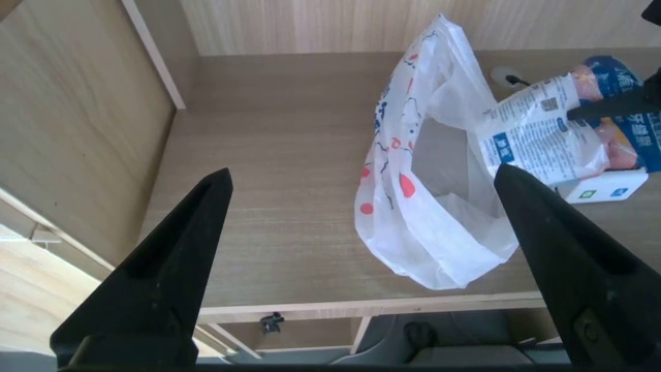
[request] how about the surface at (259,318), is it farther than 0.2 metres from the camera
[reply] Yes.
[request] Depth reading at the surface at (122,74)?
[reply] 0.413 metres.
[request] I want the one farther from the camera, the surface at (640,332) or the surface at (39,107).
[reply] The surface at (39,107).
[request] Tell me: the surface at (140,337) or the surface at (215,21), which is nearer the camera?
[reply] The surface at (140,337).
